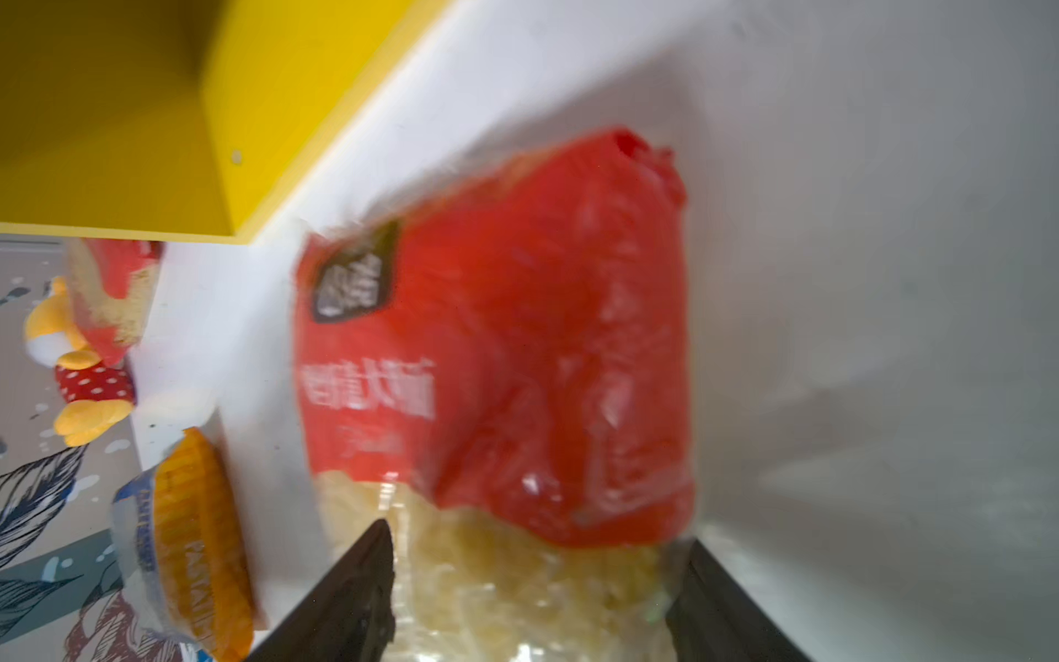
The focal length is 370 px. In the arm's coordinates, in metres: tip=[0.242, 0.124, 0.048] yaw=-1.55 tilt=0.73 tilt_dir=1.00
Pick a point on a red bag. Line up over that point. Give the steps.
Red bag: at (491, 325)
Where the gripper would land: (523, 537)
Error right in the image: about 0.000 m
Error up in the image: about 0.052 m
Image right, in the arm's axes = (cos(yaw), sin(yaw)) = (cos(-1.55), sin(-1.55)) = (0.021, -1.000)
Image up, in the arm's axes = (-sin(yaw), cos(yaw)) = (1.000, 0.021)
Move = error right * image right + error up * image up = 0.000 * (0.021, -1.000) + 0.052 * (1.000, 0.021) = (0.052, 0.001) m
Target = tip + move = (0.242, 0.124) + (0.052, 0.001) = (0.294, 0.125) m
Distance to move = sqrt(0.052^2 + 0.001^2) = 0.052 m
Already lined up (within 0.02 m)? 0.052 >= 0.02, so no
